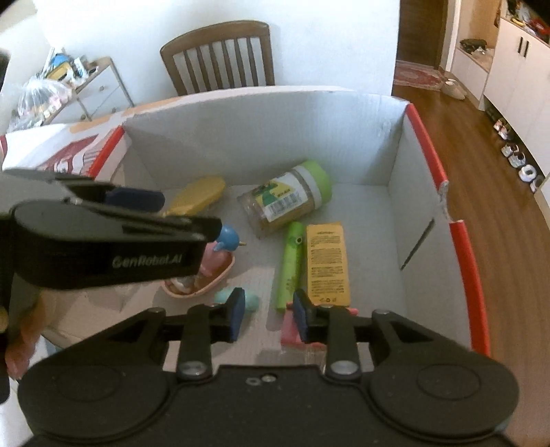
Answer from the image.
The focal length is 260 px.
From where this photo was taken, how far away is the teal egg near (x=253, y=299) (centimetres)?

21.4 centimetres

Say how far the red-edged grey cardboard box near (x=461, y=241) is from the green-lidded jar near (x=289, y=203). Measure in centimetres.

14.2 centimetres

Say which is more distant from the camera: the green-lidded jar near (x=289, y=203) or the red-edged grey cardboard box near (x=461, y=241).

the green-lidded jar

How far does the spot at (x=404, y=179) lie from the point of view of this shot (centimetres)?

20.0 centimetres

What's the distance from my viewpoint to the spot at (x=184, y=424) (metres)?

0.038 metres

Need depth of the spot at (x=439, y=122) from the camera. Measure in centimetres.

146.6 centimetres

